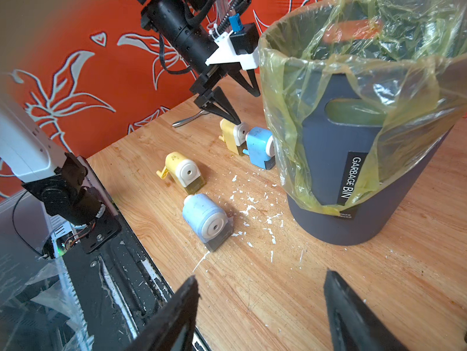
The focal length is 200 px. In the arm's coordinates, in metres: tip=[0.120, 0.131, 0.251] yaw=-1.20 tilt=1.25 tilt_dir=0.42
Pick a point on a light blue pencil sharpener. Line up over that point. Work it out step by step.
Light blue pencil sharpener: at (259, 150)
Spot straight below the gripper: (289, 346)
Gap right in the image: about -0.037 m
Gap up in the image: about 0.322 m
Image right, in the arm's axes = (cos(yaw), sin(yaw)) = (cos(-1.20), sin(-1.20)) = (0.362, -0.932)
Image up, in the arm's axes = (-sin(yaw), cos(yaw)) = (0.932, 0.362)
Move = gap right * image right + gap up * image up = -0.037 * (0.362, -0.932) + 0.322 * (0.932, 0.362) = (0.287, 0.151) m
Goal = tip + move = (0.120, 0.131) + (0.287, 0.151) = (0.407, 0.282) m
Length of the move = sqrt(0.287^2 + 0.151^2) = 0.324 m
Lined up already (within 0.02 m)? 0.324 >= 0.02, so no
